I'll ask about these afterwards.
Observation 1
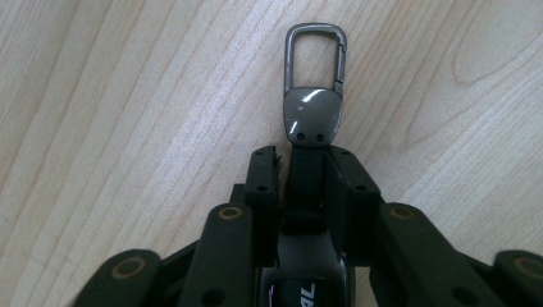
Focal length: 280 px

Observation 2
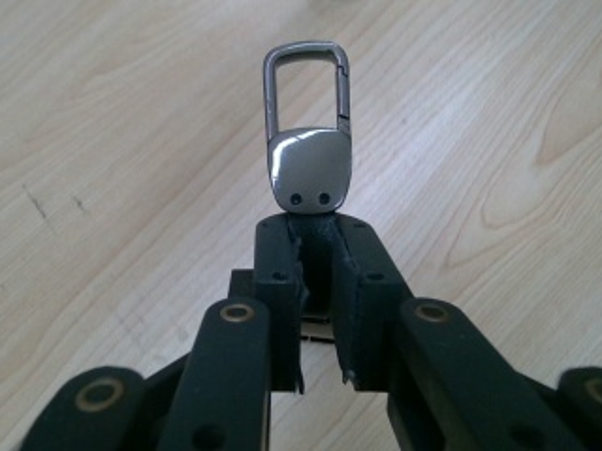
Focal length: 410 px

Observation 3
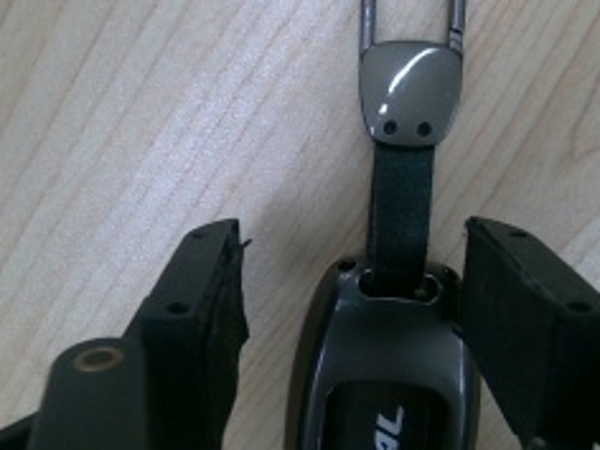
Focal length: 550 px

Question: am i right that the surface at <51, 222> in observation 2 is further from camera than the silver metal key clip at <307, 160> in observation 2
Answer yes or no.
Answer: yes

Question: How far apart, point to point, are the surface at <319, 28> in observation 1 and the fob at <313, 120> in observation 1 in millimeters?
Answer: approx. 36 millimeters

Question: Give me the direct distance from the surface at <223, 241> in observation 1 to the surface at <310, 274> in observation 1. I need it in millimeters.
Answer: approx. 40 millimeters

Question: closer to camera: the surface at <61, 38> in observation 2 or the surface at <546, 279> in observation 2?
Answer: the surface at <546, 279> in observation 2

